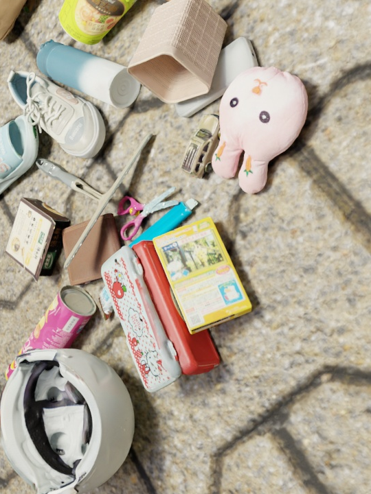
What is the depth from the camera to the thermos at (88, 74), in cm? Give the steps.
Edge pixels: (38, 52), (138, 94)
Physical size parallel to the image plane ≈ 18.0 cm
Size in pixels = sqrt((138 - 38)^2 + (94 - 52)^2) = 108 px
Focal length ≈ 630 px
Depth = focal length * physical size / size in pixels = 630 * 18.0 / 108 = 105.0 cm
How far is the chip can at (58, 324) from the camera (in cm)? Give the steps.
Edge pixels: (75, 285), (22, 354)
Physical size parallel to the image plane ≈ 14.8 cm
Size in pixels = sqrt((75 - 22)^2 + (354 - 285)^2) = 87 px
Depth = focal length * physical size / size in pixels = 630 * 14.8 / 87 = 107.2 cm
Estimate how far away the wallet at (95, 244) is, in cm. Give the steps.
Edge pixels: (86, 220), (98, 279)
Physical size parallel to the image plane ≈ 9.9 cm
Size in pixels = sqrt((98 - 86)^2 + (279 - 220)^2) = 60 px
Depth = focal length * physical size / size in pixels = 630 * 9.9 / 60 = 104.0 cm
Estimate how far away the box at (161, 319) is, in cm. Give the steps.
Edge pixels: (122, 246), (192, 374)
Physical size parallel to the image plane ≈ 20.6 cm
Size in pixels = sqrt((192 - 122)^2 + (374 - 246)^2) = 146 px
Depth = focal length * physical size / size in pixels = 630 * 20.6 / 146 = 88.9 cm
